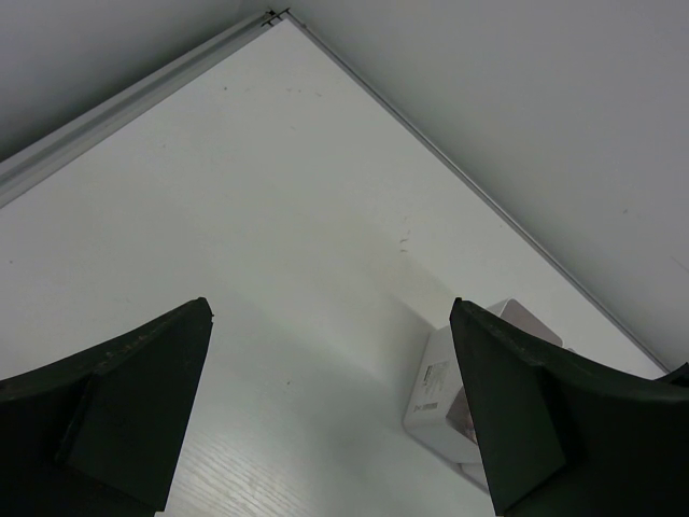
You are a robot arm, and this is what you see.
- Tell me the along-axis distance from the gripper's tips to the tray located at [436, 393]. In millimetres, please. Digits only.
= 103
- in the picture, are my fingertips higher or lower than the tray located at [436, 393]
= higher
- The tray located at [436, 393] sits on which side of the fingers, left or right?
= right
